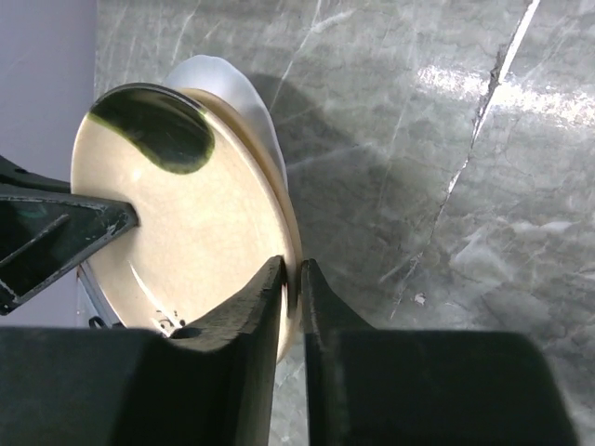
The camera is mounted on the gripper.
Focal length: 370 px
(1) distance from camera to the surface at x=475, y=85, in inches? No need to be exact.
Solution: 6
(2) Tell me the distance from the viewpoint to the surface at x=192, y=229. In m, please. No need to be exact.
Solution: 0.19
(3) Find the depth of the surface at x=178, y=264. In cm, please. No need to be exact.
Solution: 20
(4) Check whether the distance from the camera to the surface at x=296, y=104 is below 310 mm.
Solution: yep
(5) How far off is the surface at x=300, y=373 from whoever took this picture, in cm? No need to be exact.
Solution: 24
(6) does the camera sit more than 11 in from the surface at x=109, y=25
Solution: yep
